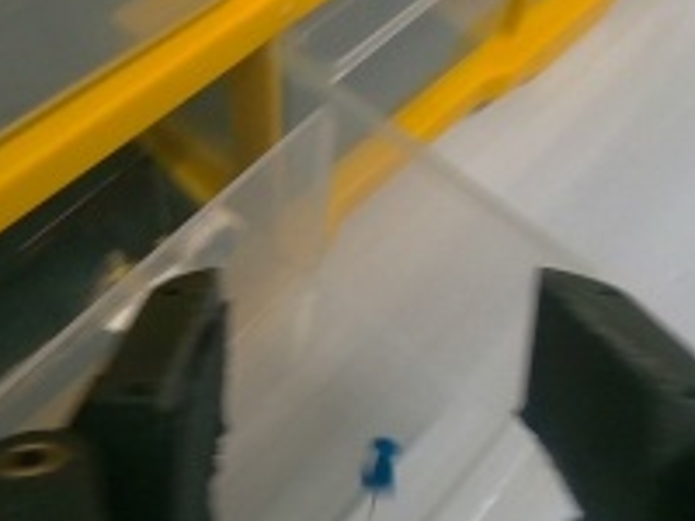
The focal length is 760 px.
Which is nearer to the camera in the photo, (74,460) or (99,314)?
(74,460)

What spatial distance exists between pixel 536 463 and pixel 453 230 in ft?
0.278

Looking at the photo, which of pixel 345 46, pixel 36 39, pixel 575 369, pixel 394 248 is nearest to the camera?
pixel 575 369

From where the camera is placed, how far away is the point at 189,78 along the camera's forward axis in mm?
147

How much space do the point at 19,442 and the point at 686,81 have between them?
1.023ft

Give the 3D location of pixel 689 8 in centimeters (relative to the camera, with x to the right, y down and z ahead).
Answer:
(14.9, -11.0, 33.7)

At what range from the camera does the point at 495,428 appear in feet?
0.775

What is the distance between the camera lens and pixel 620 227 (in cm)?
27.7

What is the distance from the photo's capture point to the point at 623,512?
7.8 centimetres

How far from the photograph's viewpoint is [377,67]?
0.729 ft

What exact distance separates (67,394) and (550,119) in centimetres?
22.6

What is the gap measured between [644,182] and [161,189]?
0.177 metres

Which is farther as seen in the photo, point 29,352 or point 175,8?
point 29,352

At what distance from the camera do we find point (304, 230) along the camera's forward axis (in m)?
0.207

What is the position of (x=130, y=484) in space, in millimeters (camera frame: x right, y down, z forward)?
(-22, 22, 73)

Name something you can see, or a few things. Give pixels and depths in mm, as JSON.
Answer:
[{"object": "drawer", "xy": [394, 265], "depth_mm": 262}, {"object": "blue pushpin", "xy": [377, 467], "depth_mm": 226}]

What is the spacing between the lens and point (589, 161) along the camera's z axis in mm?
291

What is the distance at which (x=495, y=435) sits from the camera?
235 millimetres
